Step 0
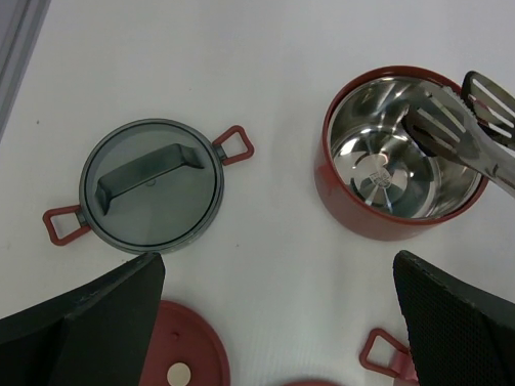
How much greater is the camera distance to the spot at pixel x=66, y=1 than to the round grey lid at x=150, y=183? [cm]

about 9.4 centimetres

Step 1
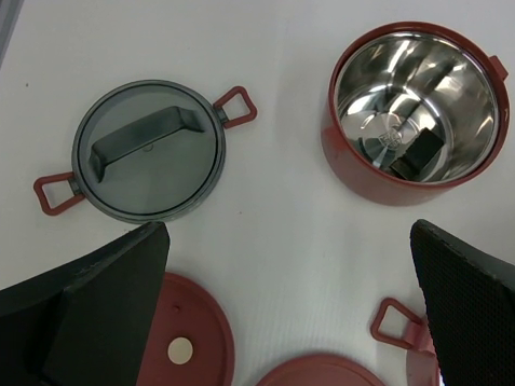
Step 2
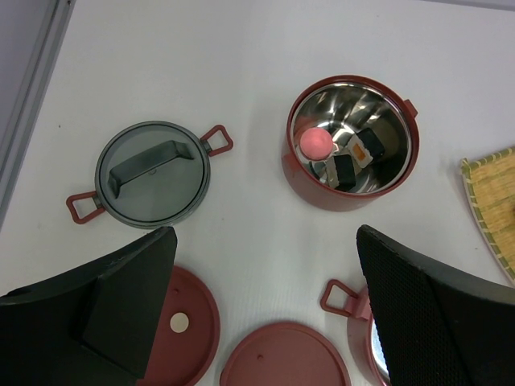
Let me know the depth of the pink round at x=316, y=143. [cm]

about 42.0 centimetres

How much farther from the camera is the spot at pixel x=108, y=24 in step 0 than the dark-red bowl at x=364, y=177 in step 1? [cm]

15.5 centimetres

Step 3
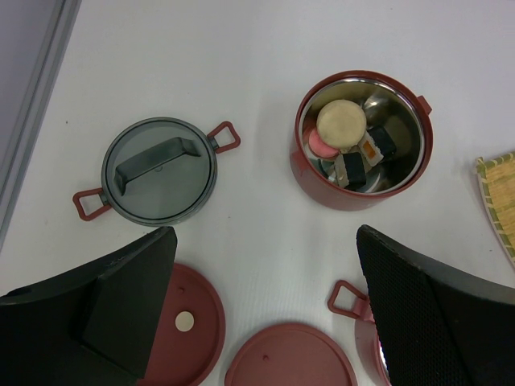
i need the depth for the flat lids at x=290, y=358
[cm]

about 34.9 centimetres

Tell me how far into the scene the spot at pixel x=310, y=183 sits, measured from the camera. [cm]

about 34.5 centimetres

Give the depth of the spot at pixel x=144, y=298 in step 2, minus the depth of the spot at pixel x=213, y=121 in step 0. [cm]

-32.8 centimetres

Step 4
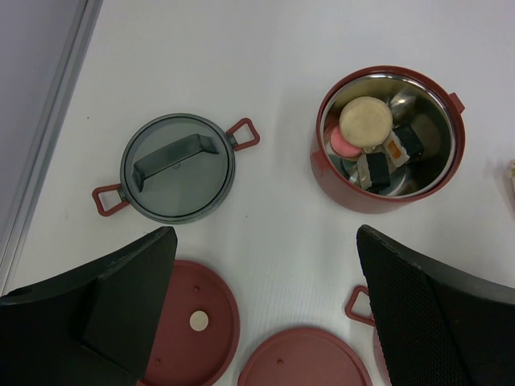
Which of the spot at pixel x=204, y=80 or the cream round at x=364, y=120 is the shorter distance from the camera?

the cream round at x=364, y=120

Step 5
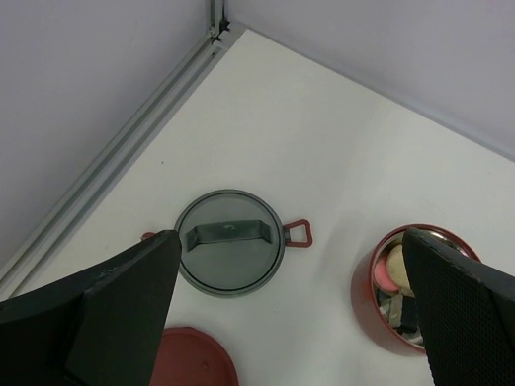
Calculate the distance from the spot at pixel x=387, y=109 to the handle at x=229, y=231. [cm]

about 34.9 centimetres

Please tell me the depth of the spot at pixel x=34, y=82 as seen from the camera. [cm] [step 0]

about 46.2 centimetres

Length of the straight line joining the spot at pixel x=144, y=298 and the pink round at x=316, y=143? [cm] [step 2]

about 34.3 centimetres

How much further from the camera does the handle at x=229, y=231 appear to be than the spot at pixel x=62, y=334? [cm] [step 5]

about 39.2 centimetres

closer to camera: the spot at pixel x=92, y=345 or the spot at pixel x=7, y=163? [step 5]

the spot at pixel x=92, y=345

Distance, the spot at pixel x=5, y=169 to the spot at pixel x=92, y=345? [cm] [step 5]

about 43.8 centimetres

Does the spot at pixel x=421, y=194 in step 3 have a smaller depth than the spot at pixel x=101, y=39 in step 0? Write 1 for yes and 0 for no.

1

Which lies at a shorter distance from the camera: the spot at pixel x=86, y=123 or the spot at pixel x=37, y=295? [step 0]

the spot at pixel x=37, y=295

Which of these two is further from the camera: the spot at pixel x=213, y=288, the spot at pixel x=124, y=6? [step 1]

the spot at pixel x=124, y=6

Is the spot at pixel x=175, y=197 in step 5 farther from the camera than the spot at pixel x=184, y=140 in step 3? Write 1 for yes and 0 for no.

1

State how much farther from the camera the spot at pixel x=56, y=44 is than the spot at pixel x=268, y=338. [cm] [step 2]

about 10.7 centimetres

